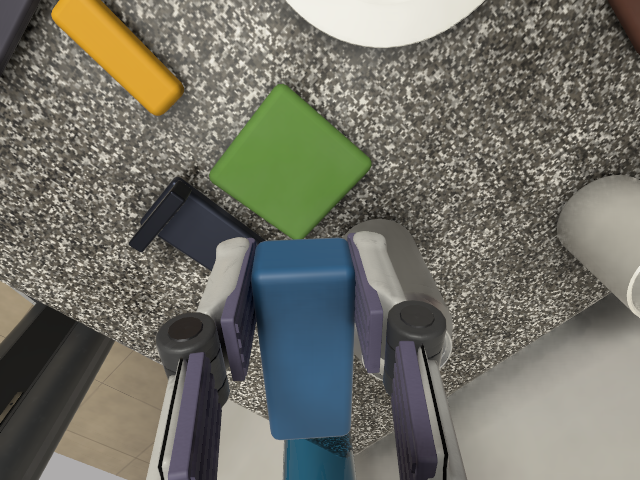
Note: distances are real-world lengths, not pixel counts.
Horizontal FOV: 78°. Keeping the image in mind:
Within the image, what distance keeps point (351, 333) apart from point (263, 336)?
3.0 cm

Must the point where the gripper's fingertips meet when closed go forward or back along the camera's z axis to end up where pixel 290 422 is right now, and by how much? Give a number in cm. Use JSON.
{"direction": "forward", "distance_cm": 2.2}

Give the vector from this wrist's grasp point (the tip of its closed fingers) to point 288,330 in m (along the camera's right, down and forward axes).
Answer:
(-0.005, 0.015, -0.003)

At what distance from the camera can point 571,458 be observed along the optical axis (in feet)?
1.176

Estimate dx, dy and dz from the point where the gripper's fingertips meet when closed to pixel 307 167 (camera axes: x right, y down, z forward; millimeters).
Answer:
(-3, -69, 152)

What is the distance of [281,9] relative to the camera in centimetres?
24.8

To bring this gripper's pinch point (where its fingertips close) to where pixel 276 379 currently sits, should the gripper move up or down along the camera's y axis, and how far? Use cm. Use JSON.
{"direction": "down", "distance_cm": 3.5}

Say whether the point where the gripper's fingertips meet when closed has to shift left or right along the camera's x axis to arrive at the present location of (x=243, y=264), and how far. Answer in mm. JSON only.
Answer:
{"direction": "left", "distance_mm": 19}

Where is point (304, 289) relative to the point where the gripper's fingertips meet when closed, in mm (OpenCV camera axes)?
(1, 0, -11)

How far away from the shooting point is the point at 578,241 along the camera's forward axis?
1.004ft

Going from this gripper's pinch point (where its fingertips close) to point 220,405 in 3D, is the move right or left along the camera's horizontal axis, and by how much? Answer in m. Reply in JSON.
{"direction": "left", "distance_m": 0.021}

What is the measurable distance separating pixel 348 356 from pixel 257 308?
0.126 feet

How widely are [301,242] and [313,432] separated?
0.268ft

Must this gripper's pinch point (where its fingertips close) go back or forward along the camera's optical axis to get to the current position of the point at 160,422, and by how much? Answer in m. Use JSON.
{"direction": "back", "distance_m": 0.049}

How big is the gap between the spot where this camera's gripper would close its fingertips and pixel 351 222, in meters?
0.197

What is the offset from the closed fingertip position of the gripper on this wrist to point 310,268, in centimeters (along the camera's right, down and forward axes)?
(0.3, -0.7, -1.1)

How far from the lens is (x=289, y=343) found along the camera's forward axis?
0.136 m

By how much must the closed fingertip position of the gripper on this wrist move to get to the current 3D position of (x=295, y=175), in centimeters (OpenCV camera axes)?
(-1.2, -6.3, 15.5)

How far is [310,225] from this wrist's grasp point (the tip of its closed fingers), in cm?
17.9

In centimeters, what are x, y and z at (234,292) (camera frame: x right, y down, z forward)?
(-2.5, 1.5, 11.4)
